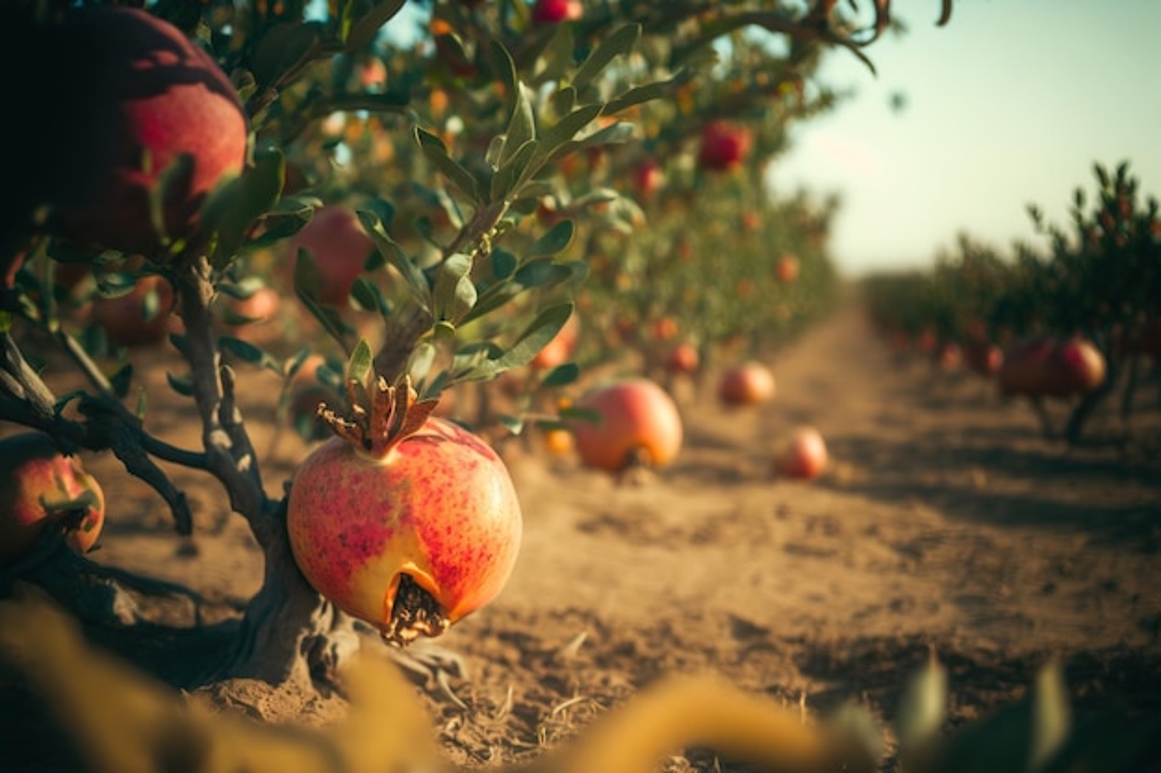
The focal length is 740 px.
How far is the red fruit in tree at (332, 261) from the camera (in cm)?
225.2
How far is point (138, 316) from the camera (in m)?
2.768
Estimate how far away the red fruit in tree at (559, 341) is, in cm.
397.1
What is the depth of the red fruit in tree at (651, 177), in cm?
366.6
